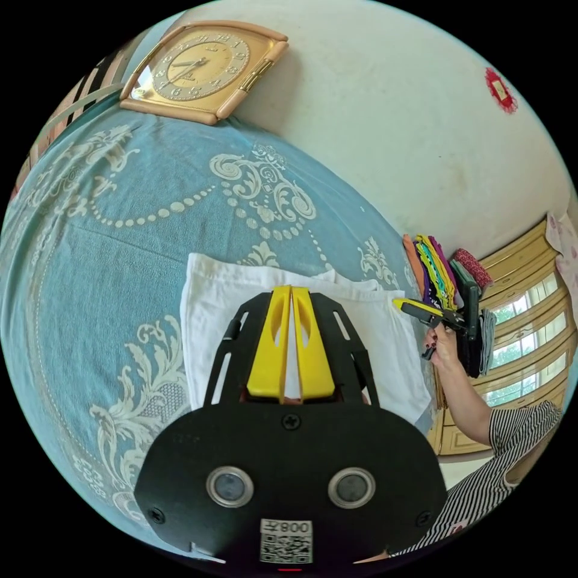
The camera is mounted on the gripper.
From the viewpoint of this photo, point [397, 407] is 372 millimetres away.
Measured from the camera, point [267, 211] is 356 millimetres away.
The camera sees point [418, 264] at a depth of 954 millimetres.
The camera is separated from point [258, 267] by 273 millimetres.
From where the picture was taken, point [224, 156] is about 340 millimetres away.
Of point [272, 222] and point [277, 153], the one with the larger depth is point [277, 153].
